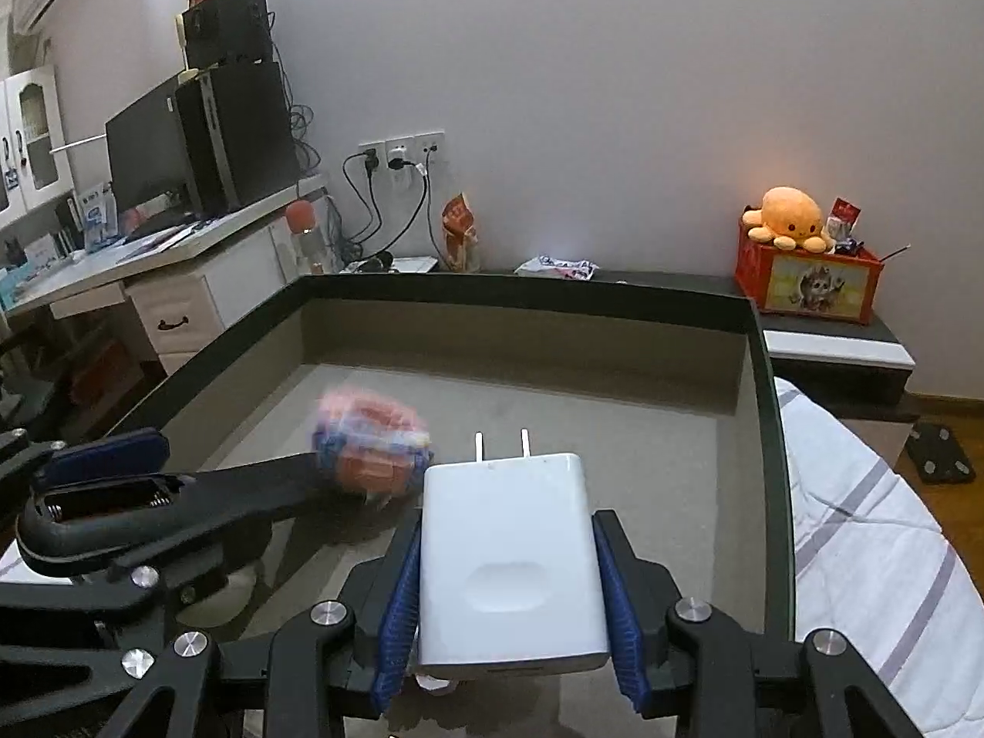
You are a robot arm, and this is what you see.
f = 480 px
the white plug charger located at (512, 563) breadth	3.7 centimetres
depth reading for the striped cloth located at (894, 555)	13.8 centimetres
